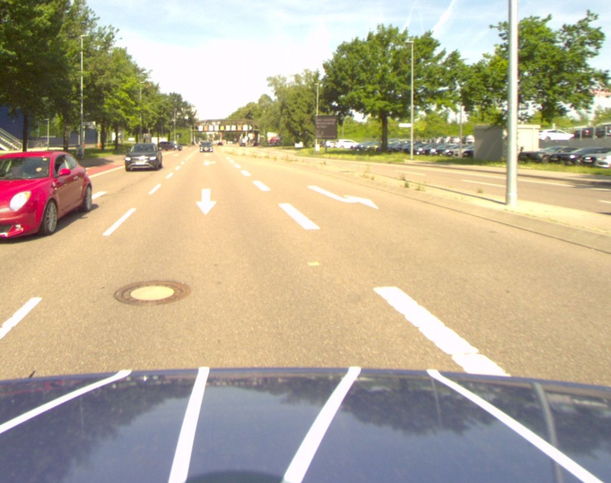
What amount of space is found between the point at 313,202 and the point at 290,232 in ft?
12.0

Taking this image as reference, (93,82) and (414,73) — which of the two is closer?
(93,82)

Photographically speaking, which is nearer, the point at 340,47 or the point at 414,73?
the point at 414,73

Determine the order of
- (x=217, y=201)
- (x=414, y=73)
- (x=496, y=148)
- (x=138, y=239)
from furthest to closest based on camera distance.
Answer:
(x=414, y=73), (x=496, y=148), (x=217, y=201), (x=138, y=239)

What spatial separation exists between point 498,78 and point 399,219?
21842 mm

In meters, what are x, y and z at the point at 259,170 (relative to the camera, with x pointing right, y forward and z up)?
(-2.39, 22.88, 3.59)

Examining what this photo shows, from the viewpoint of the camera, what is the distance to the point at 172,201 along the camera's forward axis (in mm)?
11962

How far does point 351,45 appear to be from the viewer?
1867 inches

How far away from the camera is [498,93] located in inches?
1080

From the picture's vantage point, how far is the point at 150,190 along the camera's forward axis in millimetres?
14528

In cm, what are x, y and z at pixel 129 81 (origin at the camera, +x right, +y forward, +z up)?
(-2256, 5207, 2015)

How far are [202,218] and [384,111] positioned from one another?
42.3m

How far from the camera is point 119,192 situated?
14.0 metres

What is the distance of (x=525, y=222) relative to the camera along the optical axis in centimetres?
823

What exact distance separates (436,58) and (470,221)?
141ft

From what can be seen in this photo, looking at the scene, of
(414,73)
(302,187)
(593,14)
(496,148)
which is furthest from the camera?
(414,73)

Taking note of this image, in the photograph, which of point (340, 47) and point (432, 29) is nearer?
point (432, 29)

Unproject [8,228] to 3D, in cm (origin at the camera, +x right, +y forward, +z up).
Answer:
(-453, 617, 11)

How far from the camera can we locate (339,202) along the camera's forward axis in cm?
1179

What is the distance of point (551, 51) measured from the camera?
26.2 metres

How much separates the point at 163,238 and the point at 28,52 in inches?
777

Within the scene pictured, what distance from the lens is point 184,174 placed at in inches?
845

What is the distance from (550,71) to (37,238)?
28960mm
